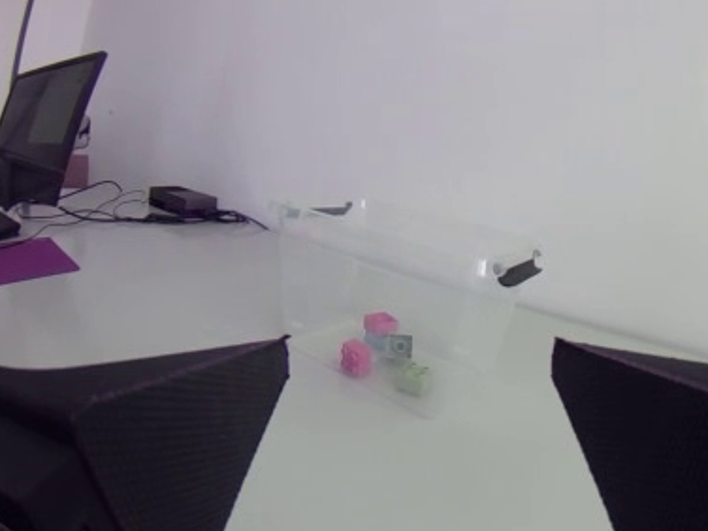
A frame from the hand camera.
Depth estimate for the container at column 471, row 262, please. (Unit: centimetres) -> 33.9 centimeters
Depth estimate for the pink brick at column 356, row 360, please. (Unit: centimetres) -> 46.2 centimeters
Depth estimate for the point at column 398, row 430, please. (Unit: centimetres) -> 39.0 centimeters
